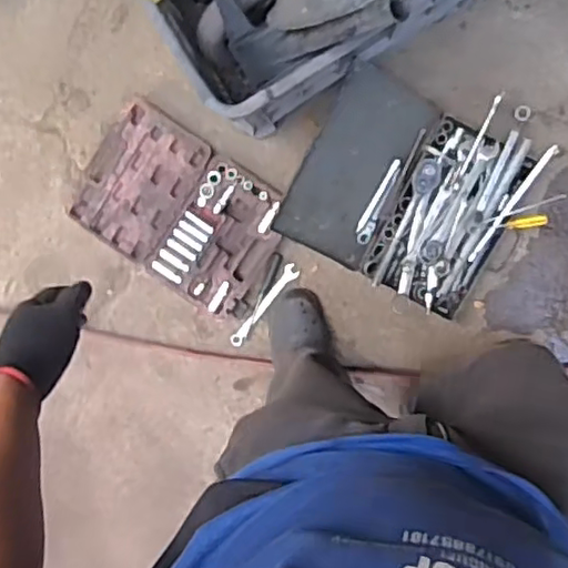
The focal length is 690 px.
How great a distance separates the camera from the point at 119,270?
1465 millimetres

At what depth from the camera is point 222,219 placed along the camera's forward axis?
4.551ft

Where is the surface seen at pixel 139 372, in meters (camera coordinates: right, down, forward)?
(-0.309, 0.188, 1.463)

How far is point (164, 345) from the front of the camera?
1466mm

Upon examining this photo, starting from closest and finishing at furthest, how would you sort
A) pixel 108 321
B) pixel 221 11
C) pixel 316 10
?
pixel 316 10, pixel 221 11, pixel 108 321

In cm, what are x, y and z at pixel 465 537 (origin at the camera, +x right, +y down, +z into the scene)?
(9.7, 13.6, 37.1)

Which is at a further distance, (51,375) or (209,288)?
(209,288)

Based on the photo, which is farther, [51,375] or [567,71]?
[567,71]

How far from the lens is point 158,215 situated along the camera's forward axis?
1.40 meters

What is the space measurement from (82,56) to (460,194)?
797 millimetres

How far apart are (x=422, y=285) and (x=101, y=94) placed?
75.3cm

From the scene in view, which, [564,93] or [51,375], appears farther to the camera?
[564,93]

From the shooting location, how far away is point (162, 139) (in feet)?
4.56

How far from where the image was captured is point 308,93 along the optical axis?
1249 millimetres

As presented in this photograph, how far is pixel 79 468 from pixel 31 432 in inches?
39.87

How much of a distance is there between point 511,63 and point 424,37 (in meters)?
0.17

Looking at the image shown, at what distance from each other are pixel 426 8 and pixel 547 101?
34.3cm

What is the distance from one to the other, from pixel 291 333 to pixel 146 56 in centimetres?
63.3

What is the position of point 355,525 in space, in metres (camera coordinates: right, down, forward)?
(0.038, 0.129, 0.370)

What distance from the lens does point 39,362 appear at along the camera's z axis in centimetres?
56.9

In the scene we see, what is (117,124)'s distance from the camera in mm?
1395

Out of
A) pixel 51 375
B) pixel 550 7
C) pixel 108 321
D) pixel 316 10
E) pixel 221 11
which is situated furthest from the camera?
pixel 108 321

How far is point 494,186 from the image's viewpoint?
4.232 ft
